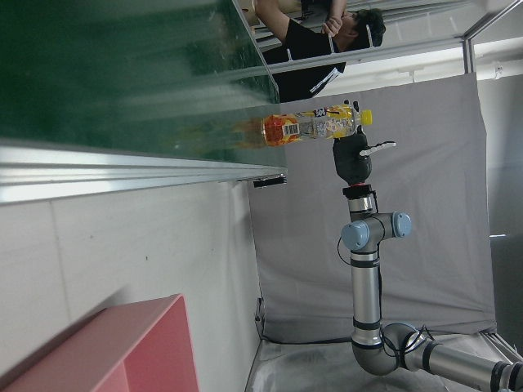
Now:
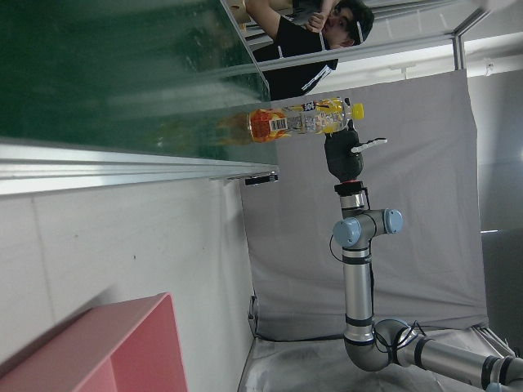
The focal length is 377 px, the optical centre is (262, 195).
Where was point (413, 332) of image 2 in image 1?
[422, 337]
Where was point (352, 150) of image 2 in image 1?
[361, 153]
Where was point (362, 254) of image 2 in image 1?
[370, 257]
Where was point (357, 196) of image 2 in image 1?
[365, 199]
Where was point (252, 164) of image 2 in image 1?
[263, 167]
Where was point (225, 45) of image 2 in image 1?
[236, 47]
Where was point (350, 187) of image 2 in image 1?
[358, 190]
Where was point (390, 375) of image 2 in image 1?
[397, 379]
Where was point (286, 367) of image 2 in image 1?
[293, 369]
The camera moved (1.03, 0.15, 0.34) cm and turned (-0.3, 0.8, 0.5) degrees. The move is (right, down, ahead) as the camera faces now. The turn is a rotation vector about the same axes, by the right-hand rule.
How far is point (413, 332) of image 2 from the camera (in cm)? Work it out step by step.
In image 1: (422, 337)
Lens distortion: small
With the camera's turn undone = (422, 337) rotated by (0.3, -0.8, -0.5) degrees = (417, 333)
Disparity in x = 417 − 413 = 4 px, too small to triangulate
Depth ≈ 112.9 cm
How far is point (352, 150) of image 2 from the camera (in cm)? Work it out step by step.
In image 1: (361, 153)
Lens distortion: small
With the camera's turn undone = (361, 153) rotated by (0.3, -0.8, -0.5) degrees = (355, 150)
Disparity in x = 355 − 352 = 3 px, too small to triangulate
Depth ≈ 116.0 cm
